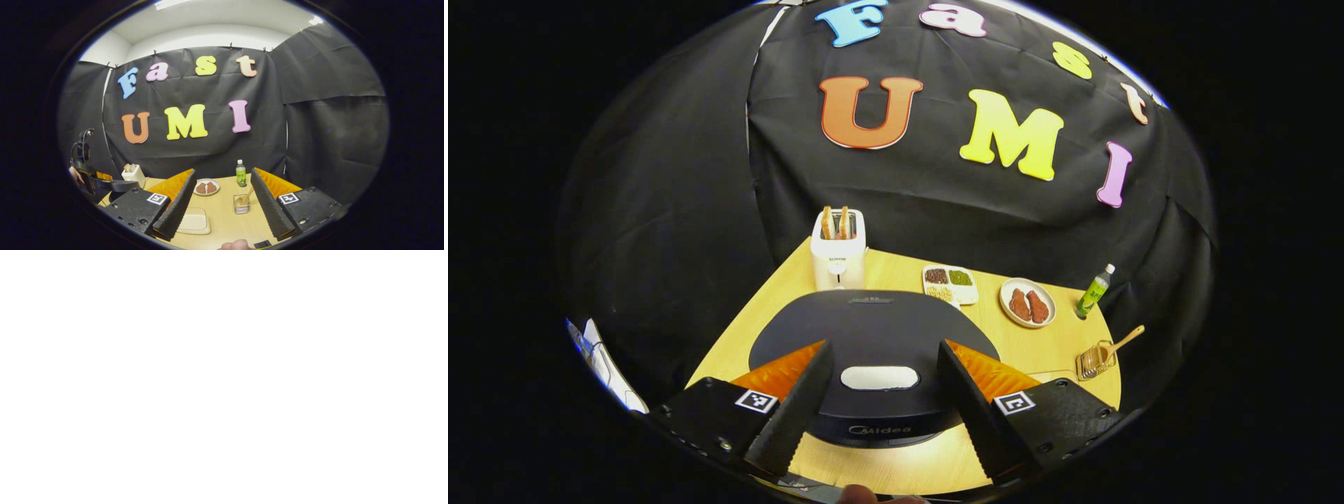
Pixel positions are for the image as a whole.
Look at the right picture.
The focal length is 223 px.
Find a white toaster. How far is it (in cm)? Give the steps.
Location: (838, 252)
Edge pixels: (811, 251), (865, 248)
Apparent size = sqrt((865 - 811)**2 + (251 - 248)**2) = 54 px
Real size ~ 11.1 cm
Distance from the camera = focal length * real size / apparent size = 223 * 11.1 / 54 = 45.8 cm
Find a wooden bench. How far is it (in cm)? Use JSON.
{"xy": [1043, 346], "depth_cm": 43.3}
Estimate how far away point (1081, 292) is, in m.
0.614
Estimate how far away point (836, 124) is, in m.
0.574
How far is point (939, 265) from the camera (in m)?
0.657
